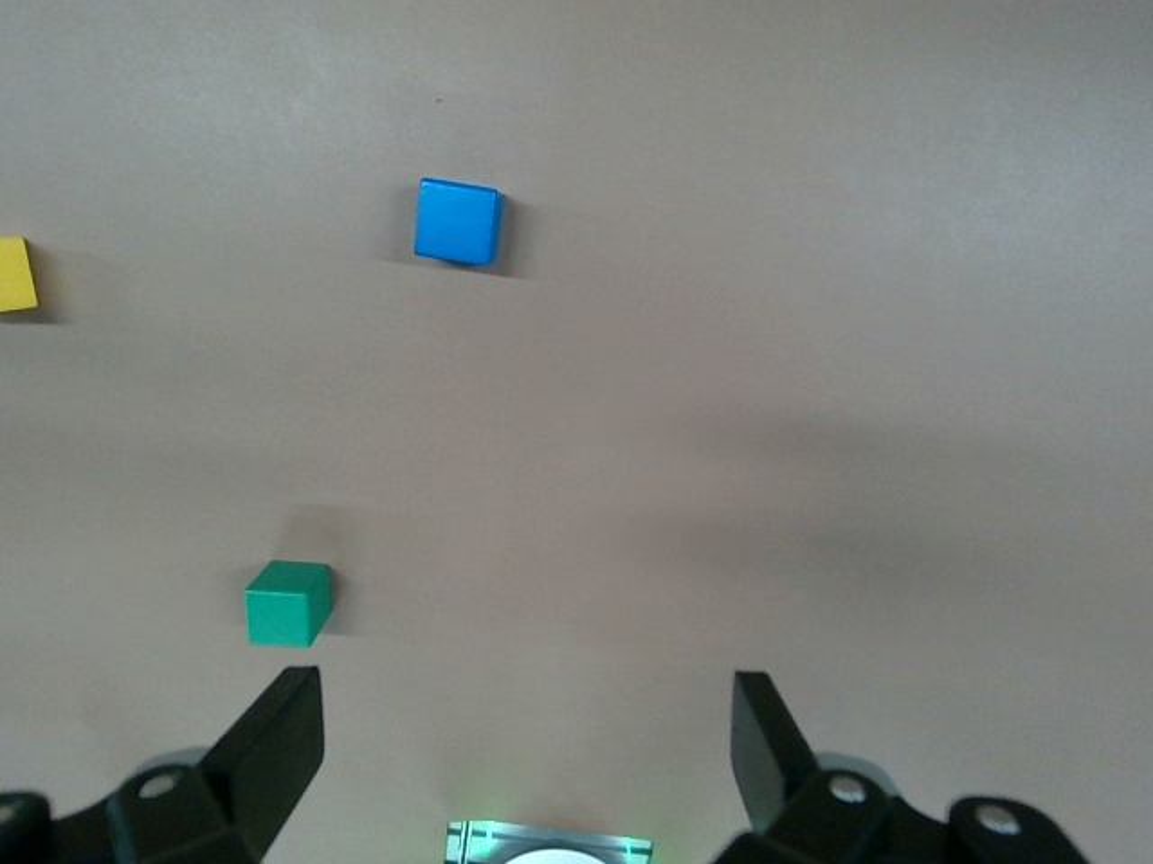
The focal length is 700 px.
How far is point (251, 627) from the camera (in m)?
0.543
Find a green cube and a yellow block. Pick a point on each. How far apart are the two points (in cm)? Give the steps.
Green cube: at (290, 594), depth: about 53.6 cm
Yellow block: at (18, 292), depth: about 49.6 cm
Gap in the image plane: about 28.9 cm
Depth gap = 53.6 - 49.6 = 4.0 cm
Total distance = sqrt(gap in the image plane^2 + depth gap^2) = sqrt(28.9^2 + 4.0^2) = 29.2 cm
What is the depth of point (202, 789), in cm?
10.9
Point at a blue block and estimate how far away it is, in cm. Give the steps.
Position in the image: (458, 215)
Edges: (416, 217), (500, 227)
Size in pixels = sqrt((500 - 416)^2 + (227 - 217)^2) = 85 px
Physical size: about 5.5 cm
Distance = focal length * physical size / size in pixels = 700 * 5.5 / 85 = 45.3 cm
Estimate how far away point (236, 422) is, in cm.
54.3
